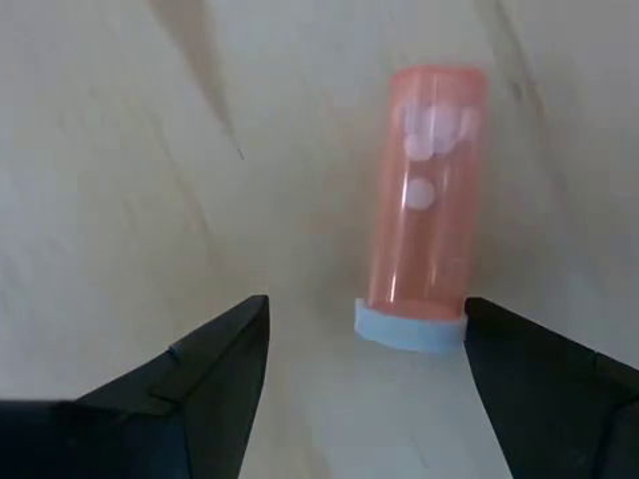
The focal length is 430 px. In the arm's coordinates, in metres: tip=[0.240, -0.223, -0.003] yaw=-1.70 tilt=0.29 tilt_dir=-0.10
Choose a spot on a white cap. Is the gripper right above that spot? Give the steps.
White cap: pixel (409, 327)
Where the gripper would land: (375, 318)
Gap right in the picture ~ 0.007 m
Gap up in the picture ~ -0.002 m
Picture right, in the arm's axes = (cos(yaw), sin(yaw)) = (cos(-1.70), sin(-1.70)) = (-0.129, -0.992)
Picture up, in the arm's axes = (-sin(yaw), cos(yaw)) = (0.992, -0.129)
Move = gap right * picture right + gap up * picture up = 0.007 * (-0.129, -0.992) + (-0.002) * (0.992, -0.129) = (-0.003, -0.007) m
Goal = tip + move = (0.240, -0.223) + (-0.003, -0.007) = (0.237, -0.230) m
Distance to move = sqrt((-0.003)**2 + (-0.007)**2) = 0.008 m
Lined up (within 0.02 m)? 0.008 < 0.02, so yes
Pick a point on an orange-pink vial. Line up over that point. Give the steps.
Orange-pink vial: pixel (424, 200)
Where the gripper would land: (375, 318)
Gap right in the picture ~ 0.012 m
Gap up in the picture ~ 0.030 m
Picture right, in the arm's axes = (cos(yaw), sin(yaw)) = (cos(-1.70), sin(-1.70)) = (-0.129, -0.992)
Picture up, in the arm's axes = (-sin(yaw), cos(yaw)) = (0.992, -0.129)
Move = gap right * picture right + gap up * picture up = 0.012 * (-0.129, -0.992) + 0.030 * (0.992, -0.129) = (0.028, -0.016) m
Goal = tip + move = (0.240, -0.223) + (0.028, -0.016) = (0.268, -0.239) m
Distance to move = sqrt(0.028**2 + (-0.016)**2) = 0.032 m
Lined up to begin with (within 0.02 m)? 0.032 >= 0.02, so no
